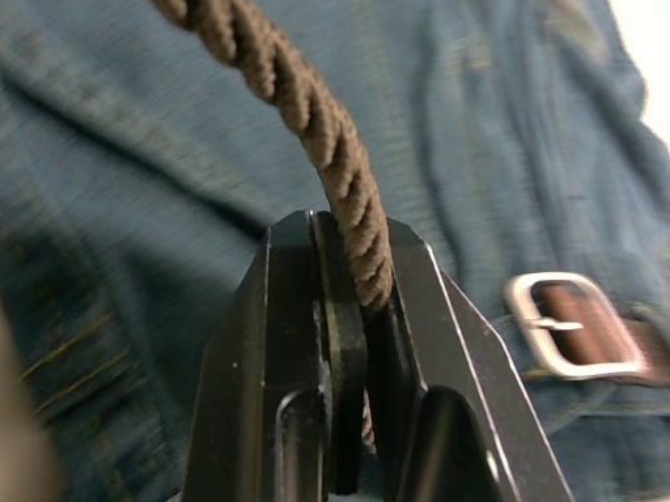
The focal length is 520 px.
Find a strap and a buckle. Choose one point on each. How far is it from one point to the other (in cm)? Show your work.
Strap: at (590, 344), depth ≈ 19.3 cm
Buckle: at (538, 327), depth ≈ 19.2 cm
Offset across the image ≈ 2.1 cm
Depth offset = 19.3 − 19.2 = 0.1 cm
Straight-line distance = √(offset across the image² + depth offset²) = √(2.1² + 0.1²) = 2.1 cm
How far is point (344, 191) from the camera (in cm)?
6.3
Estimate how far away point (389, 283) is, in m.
0.067
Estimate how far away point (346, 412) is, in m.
0.062
